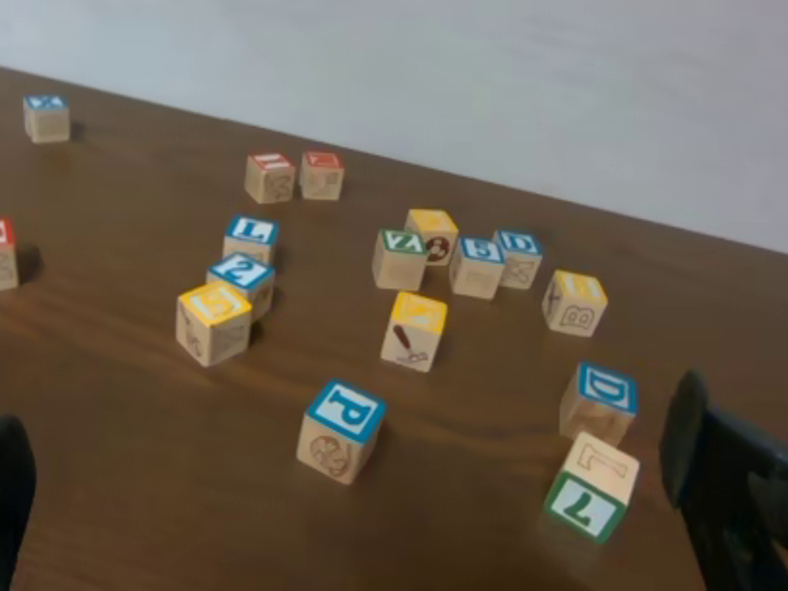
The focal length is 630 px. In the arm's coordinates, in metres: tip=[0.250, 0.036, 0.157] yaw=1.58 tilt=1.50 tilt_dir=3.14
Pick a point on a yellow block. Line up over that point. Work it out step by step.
Yellow block: pixel (419, 311)
Going straight down, the gripper lands: below the picture
Error right in the picture ≈ 0.063 m
Error up in the picture ≈ 0.232 m
Picture right, in the arm's axes = (cos(yaw), sin(yaw)) = (cos(1.58), sin(1.58)) = (-0.009, 1.000)
Picture up, in the arm's axes = (-sin(yaw), cos(yaw)) = (-1.000, -0.009)
Move = error right × picture right + error up × picture up = 0.063 × (-0.009, 1.000) + 0.232 × (-1.000, -0.009) = (-0.233, 0.061) m
Target = tip + move = (0.250, 0.036) + (-0.233, 0.061) = (0.017, 0.097) m
Length of the move = √((-0.233)² + 0.061²) = 0.241 m
Lined up to begin with (within 0.02 m)? 0.241 ≥ 0.02, so no
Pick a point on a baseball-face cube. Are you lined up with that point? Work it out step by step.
Baseball-face cube: pixel (213, 309)
Going straight down, the gripper lands: below the picture
Error right in the picture ≈ -0.051 m
Error up in the picture ≈ 0.208 m
Picture right, in the arm's axes = (cos(yaw), sin(yaw)) = (cos(1.58), sin(1.58)) = (-0.009, 1.000)
Picture up, in the arm's axes = (-sin(yaw), cos(yaw)) = (-1.000, -0.009)
Move = error right × picture right + error up × picture up = -0.051 × (-0.009, 1.000) + 0.208 × (-1.000, -0.009) = (-0.208, -0.053) m
Target = tip + move = (0.250, 0.036) + (-0.208, -0.053) = (0.042, -0.017) m
Length of the move = √((-0.208)² + (-0.053)²) = 0.215 m
Lined up (within 0.02 m)? 0.215 ≥ 0.02, so no
